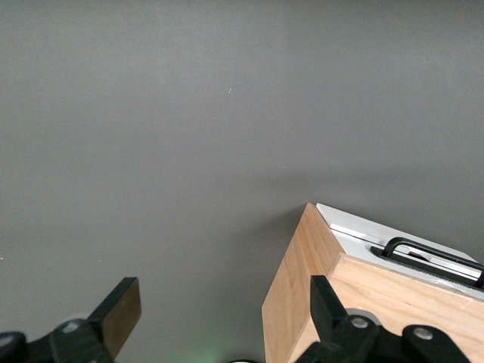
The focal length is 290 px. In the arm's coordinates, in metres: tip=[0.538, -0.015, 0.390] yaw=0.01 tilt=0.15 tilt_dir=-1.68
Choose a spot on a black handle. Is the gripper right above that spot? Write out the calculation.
Black handle: pixel (398, 241)
Where the gripper would land: (242, 167)
Offset right in the picture ≈ 0.225 m
Offset up in the picture ≈ -0.081 m
Picture right, in the arm's axes = (cos(yaw), sin(yaw)) = (cos(0.01), sin(0.01)) = (1.000, 0.010)
Picture up, in the arm's axes = (-sin(yaw), cos(yaw)) = (-0.010, 1.000)
Move = offset right * picture right + offset up * picture up = 0.225 * (1.000, 0.010) + (-0.081) * (-0.010, 1.000) = (0.226, -0.079) m
Goal = tip + move = (0.538, -0.015) + (0.226, -0.079) = (0.764, -0.094) m
Distance to move = sqrt(0.226^2 + (-0.079)^2) = 0.239 m
Lined up (within 0.02 m)? 0.239 >= 0.02, so no
